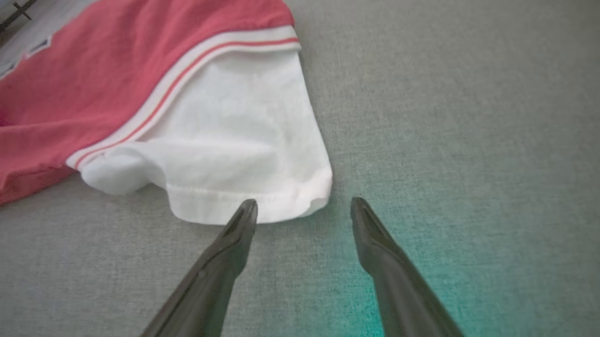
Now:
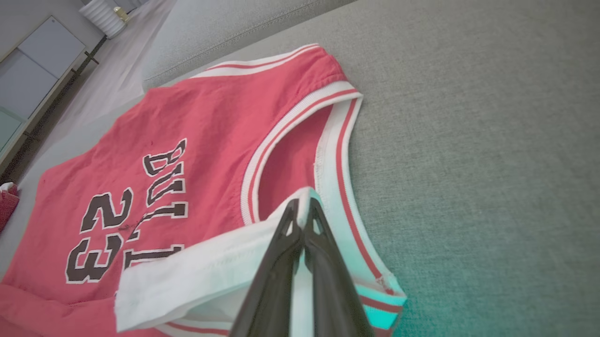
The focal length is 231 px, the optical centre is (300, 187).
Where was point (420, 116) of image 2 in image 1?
[348, 48]
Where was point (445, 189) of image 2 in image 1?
[360, 101]
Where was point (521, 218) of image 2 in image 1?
[419, 123]
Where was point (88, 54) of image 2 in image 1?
[19, 7]
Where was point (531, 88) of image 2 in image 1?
[439, 33]
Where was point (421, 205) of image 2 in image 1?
[338, 113]
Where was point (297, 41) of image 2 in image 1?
out of view
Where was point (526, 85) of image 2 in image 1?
[436, 31]
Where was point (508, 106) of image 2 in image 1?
[419, 44]
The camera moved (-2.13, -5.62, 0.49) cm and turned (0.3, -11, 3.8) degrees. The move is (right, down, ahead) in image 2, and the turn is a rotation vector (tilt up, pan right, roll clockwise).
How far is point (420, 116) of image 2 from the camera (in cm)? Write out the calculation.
In image 1: (348, 48)
Lens distortion: small
With the camera's turn undone = (348, 48) rotated by (-0.3, 11, -3.8) degrees = (386, 37)
Disparity in y = 37 - 116 = -79 px
Pixels from centre = 37 - 187 = -150 px
Depth = (focal length · move down - pixels from centre · move ahead) / disparity = (231 · (-5.62) - (-150) · 0.49) / (-79) = (-1298.22 - (-73.5)) / (-79) = -1224.72 / (-79) = 15.5 cm
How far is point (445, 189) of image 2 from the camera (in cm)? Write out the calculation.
In image 1: (360, 101)
Lens distortion: small
With the camera's turn undone = (360, 101) rotated by (-0.3, 11, -3.8) degrees = (404, 91)
Disparity in y = 91 - 189 = -98 px
Pixels from centre = 91 - 187 = -96 px
Depth = (focal length · move down - pixels from centre · move ahead) / disparity = (231 · (-5.62) - (-96) · 0.49) / (-98) = (-1298.22 - (-47.04)) / (-98) = -1251.18 / (-98) = 12.8 cm
